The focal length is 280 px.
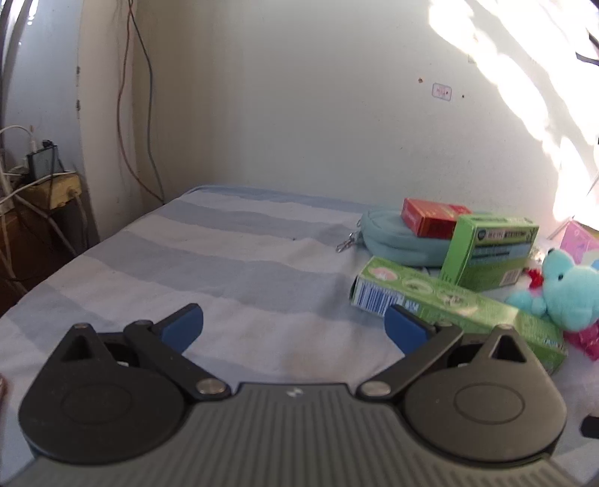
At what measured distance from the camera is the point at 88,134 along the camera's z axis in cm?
37.5

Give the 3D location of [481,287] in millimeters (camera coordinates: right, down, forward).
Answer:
(216, 52, 265)

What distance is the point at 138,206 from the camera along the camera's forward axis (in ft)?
1.769

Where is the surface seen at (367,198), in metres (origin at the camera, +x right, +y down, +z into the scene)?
(0.131, -0.077, 0.483)

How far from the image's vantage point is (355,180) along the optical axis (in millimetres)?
471

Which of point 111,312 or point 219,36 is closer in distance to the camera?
point 111,312

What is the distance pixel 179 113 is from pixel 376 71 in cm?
36.2

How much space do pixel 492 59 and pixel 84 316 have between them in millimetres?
668

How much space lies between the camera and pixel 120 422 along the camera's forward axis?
0.139 feet

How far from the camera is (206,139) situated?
48.1cm

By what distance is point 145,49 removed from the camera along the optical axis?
0.402 meters

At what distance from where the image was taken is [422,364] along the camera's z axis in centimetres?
6.8

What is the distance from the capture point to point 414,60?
1.166 ft

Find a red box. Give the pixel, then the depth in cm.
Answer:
(429, 220), 27.7 cm

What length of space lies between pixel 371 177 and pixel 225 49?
349 mm

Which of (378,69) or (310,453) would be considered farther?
(378,69)

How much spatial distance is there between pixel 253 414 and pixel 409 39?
50.8 centimetres

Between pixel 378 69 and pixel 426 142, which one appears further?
pixel 426 142

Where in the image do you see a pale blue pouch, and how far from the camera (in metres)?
(393,239), 0.292 metres
